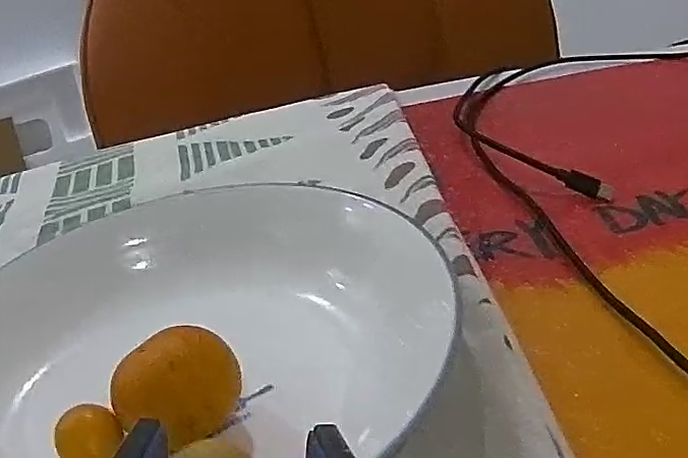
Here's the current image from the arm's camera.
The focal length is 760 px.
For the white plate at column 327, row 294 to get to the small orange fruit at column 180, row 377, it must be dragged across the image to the left.
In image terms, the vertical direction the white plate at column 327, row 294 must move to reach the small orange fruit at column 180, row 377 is down.
